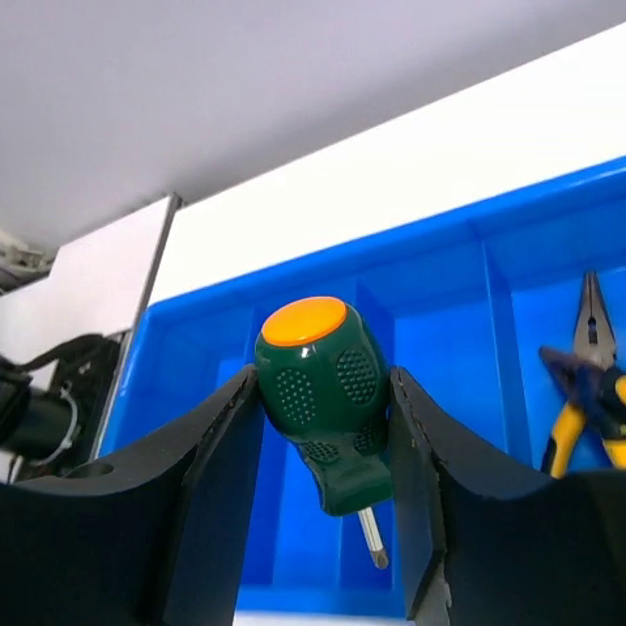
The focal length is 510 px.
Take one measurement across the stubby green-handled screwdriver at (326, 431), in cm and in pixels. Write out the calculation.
Actual size ≈ 6.2 cm
Endpoints: (316, 297), (333, 516)
Size in the image = √((333 - 316)² + (516 - 297)²) = 220 px
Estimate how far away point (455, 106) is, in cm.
45.0
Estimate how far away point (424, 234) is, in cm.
28.9
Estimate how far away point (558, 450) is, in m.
0.250
